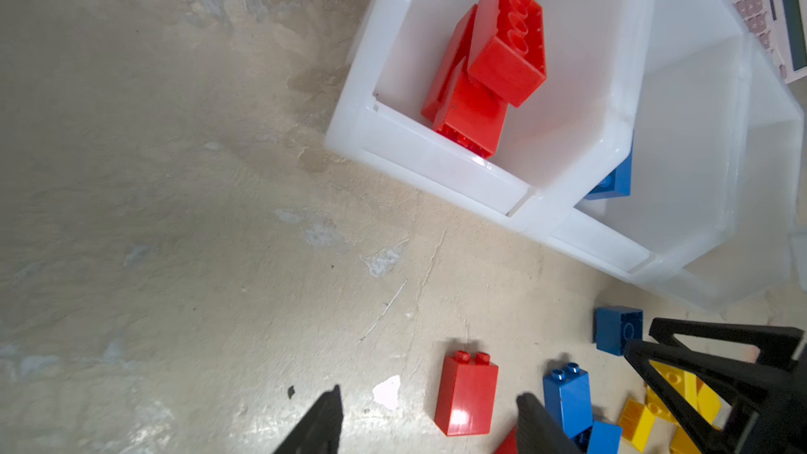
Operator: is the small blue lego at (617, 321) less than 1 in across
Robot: No.
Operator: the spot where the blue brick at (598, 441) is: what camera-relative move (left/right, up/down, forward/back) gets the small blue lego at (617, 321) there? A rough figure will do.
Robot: Left: 1 in, down: 3 in, back: 0 in.
